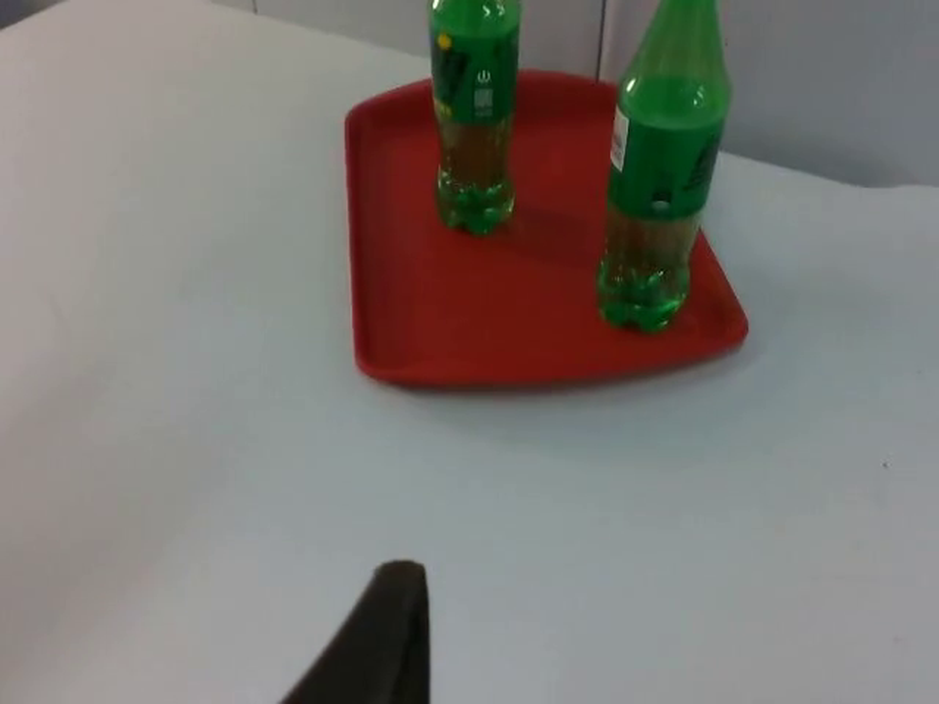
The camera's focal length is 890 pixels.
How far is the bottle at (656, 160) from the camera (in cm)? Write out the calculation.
Actual size ≈ 5.9 cm
Opposite edges: (611, 150), (712, 173)
Apparent size = √((712 − 611)² + (173 − 150)²) = 104 px
Depth = focal length × actual size / apparent size = 890 × 5.9 / 104 = 50.5 cm
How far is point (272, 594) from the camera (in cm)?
46.2
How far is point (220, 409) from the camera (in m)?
0.557
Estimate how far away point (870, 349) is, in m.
0.579
